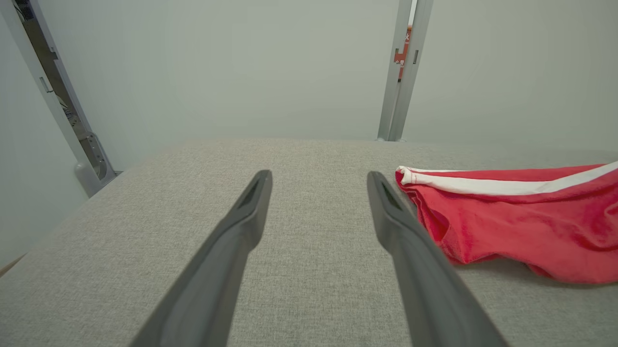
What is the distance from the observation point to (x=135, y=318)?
0.602ft

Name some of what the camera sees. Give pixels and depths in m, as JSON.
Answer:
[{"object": "shorts", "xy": [513, 216], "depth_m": 0.236}]

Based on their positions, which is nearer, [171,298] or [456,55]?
[171,298]

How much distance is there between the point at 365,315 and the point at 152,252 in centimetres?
20.8

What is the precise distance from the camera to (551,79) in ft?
2.042

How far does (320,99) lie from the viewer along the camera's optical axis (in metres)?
0.696

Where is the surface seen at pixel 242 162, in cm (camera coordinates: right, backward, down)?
(-10.5, -37.3, -1.8)

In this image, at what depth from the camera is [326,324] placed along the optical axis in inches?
7.14

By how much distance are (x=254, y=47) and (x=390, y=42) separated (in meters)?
0.362

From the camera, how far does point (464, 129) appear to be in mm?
722

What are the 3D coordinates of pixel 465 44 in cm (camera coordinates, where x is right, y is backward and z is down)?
(40.9, -59.2, -33.8)

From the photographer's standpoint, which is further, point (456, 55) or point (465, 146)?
point (456, 55)

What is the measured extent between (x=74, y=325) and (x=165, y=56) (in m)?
0.690

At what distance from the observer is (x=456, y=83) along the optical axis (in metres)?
0.647

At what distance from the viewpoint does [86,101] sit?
73.6 cm

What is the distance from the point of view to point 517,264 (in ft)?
0.708

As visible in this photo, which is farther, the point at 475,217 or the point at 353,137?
the point at 353,137

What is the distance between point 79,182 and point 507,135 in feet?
4.118
